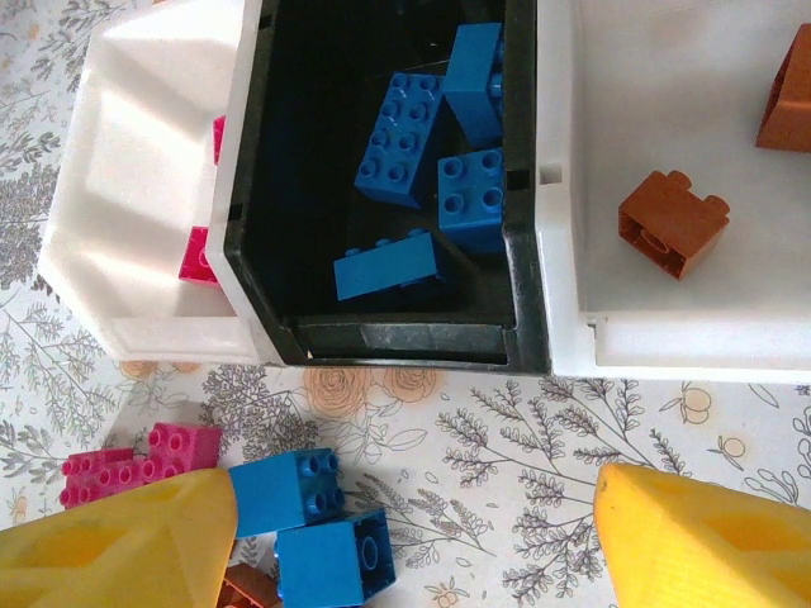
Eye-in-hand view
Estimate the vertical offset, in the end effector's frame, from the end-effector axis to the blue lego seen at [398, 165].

Up by 3.2 centimeters.

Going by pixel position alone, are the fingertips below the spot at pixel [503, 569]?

No.

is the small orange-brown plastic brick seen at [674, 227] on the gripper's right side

Yes.

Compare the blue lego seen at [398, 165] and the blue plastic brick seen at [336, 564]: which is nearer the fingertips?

The blue plastic brick.

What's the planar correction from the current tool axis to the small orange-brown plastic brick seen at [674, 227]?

Right by 9.3 centimeters, up by 2.3 centimeters.

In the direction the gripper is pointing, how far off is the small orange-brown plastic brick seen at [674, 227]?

About 9.9 centimeters.

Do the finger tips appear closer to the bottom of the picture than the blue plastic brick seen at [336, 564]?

No.

